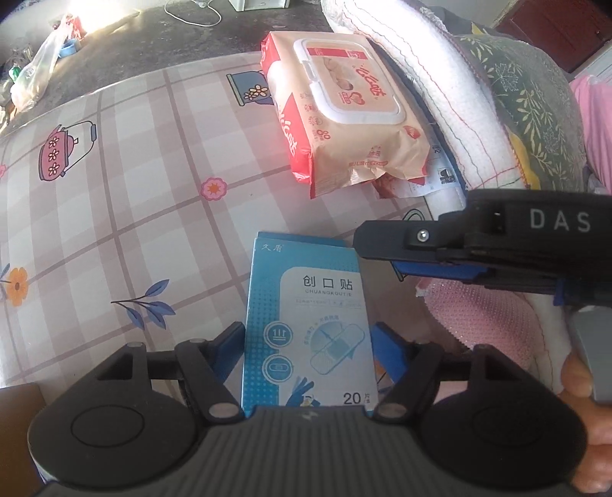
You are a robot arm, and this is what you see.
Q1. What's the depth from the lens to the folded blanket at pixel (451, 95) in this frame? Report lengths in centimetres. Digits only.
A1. 20.0

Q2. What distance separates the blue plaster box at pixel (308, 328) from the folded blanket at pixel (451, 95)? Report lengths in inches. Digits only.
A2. 9.0

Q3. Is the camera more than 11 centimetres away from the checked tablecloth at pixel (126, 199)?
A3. Yes.

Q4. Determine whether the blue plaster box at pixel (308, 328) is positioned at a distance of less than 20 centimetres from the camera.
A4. Yes.

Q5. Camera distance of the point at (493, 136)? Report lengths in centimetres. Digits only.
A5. 18.9

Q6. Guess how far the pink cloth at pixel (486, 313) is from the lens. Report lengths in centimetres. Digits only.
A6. 16.4

